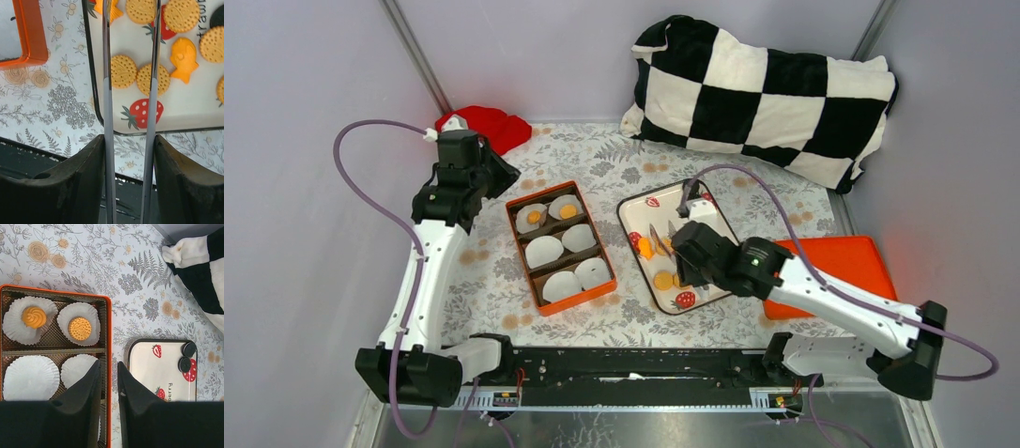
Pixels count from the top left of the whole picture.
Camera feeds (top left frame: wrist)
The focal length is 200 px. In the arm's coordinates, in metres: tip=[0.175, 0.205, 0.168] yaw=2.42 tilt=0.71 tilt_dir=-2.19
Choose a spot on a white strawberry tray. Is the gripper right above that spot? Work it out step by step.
White strawberry tray: at (192, 112)
Where the gripper would land: (139, 108)
Error right in the image ≈ 0.080 m
Error up in the image ≈ -0.006 m
Image right, in the arm's axes = (cos(yaw), sin(yaw)) = (cos(2.42), sin(2.42)) = (-0.751, 0.661)
Image up, in the arm's axes = (-sin(yaw), cos(yaw)) = (-0.661, -0.751)
Move = error right · image right + error up · image up = 0.080 · (-0.751, 0.661) + (-0.006) · (-0.661, -0.751) = (-0.056, 0.057) m
Goal = tip + move = (0.175, 0.205) + (-0.056, 0.057) = (0.119, 0.262) m
Distance to move = √((-0.056)² + 0.057²) = 0.080 m
Lined up (within 0.02 m)? 0.080 ≥ 0.02, so no
